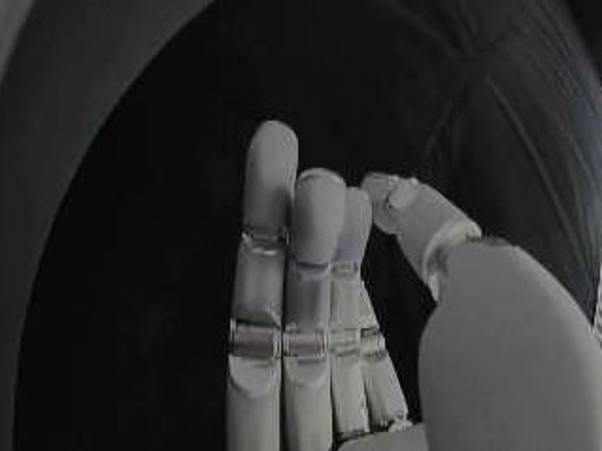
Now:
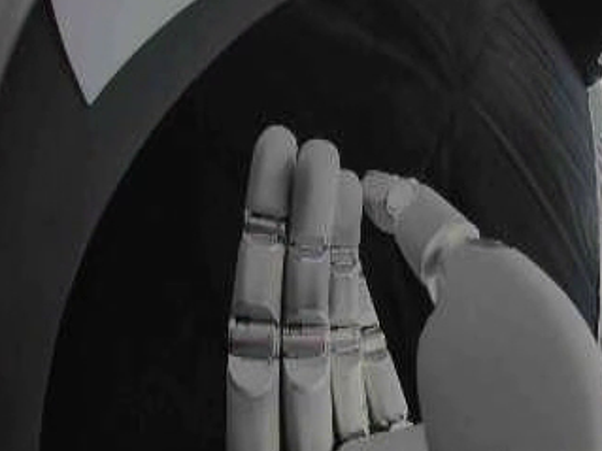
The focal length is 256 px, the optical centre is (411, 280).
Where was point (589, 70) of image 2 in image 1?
out of view
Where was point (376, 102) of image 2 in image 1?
[393, 64]
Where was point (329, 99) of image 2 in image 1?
[345, 53]
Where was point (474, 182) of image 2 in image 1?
[484, 159]
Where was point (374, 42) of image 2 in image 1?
[396, 6]
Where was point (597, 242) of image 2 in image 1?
[600, 244]
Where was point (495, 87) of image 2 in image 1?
[513, 71]
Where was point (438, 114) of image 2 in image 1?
[454, 86]
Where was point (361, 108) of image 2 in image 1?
[377, 68]
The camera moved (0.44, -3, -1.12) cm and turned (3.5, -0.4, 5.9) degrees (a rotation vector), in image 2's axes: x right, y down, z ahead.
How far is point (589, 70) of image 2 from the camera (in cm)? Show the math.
Match in image 1: out of view, so can't triangulate
Depth by eye ≈ 177.6 cm
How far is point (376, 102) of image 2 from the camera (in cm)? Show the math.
Match in image 1: (393, 64)
Lens distortion: too large to triangulate
Depth by eye ≈ 63.4 cm
